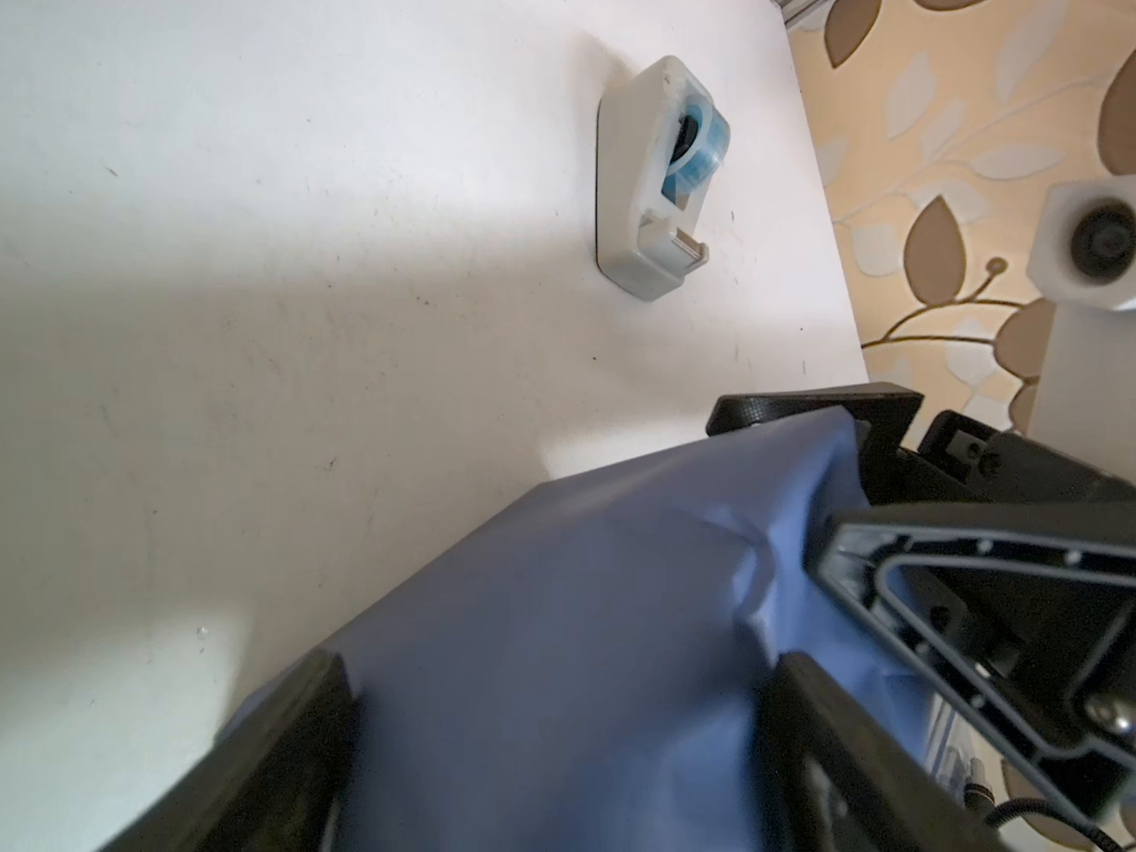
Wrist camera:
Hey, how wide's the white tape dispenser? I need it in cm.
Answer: 6.4
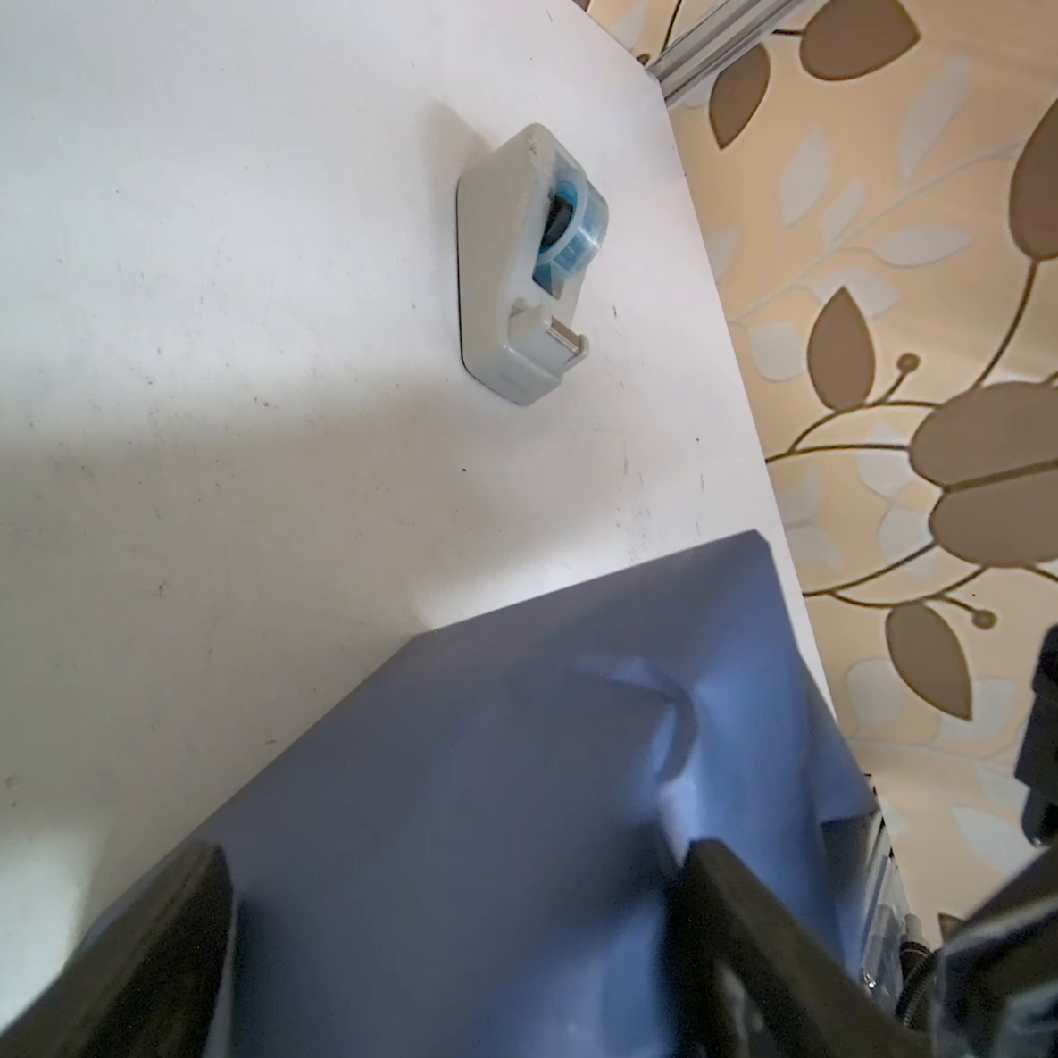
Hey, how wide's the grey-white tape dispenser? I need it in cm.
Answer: 6.4
